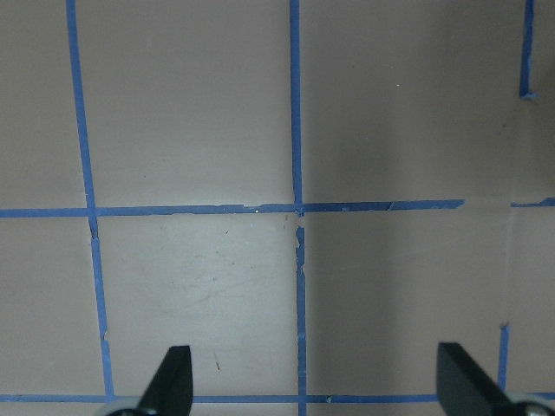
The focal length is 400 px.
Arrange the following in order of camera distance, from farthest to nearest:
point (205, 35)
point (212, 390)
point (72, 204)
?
point (212, 390) > point (72, 204) > point (205, 35)

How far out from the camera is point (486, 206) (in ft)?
1.48

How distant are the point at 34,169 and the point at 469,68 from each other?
49.6 centimetres

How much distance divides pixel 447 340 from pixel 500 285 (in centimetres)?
9.0

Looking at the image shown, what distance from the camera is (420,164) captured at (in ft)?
1.46

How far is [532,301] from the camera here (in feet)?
1.54

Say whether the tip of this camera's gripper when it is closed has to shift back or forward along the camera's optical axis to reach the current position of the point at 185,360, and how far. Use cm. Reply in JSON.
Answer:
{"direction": "back", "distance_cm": 2.4}

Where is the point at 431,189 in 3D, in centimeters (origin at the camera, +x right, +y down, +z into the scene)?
(17.0, -2.3, 45.0)

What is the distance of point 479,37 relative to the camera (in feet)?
1.38

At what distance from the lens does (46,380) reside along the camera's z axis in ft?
1.66

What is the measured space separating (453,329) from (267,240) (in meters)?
0.24

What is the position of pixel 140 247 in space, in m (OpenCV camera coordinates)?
(-0.163, 0.045, 0.472)

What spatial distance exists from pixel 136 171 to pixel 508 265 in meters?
0.44

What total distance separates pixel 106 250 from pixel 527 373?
1.728ft

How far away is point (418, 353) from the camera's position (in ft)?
1.59

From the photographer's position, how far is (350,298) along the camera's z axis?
0.47 meters

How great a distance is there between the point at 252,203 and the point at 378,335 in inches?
8.62

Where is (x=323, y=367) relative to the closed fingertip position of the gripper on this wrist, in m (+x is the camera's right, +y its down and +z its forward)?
(0.041, 0.135, 0.330)

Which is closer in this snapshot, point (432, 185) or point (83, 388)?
point (432, 185)

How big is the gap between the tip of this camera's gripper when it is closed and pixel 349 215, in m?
0.31

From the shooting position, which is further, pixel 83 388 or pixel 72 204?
pixel 83 388

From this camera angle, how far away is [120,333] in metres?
0.49

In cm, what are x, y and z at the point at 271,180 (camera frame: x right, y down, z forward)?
(-0.9, -3.3, 45.4)

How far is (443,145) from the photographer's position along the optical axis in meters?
0.44

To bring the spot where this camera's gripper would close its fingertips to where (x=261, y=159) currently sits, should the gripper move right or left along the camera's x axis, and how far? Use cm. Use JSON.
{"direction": "left", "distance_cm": 3.3}

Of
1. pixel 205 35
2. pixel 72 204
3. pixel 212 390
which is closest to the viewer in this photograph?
pixel 205 35

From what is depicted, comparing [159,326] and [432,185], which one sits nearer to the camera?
[432,185]
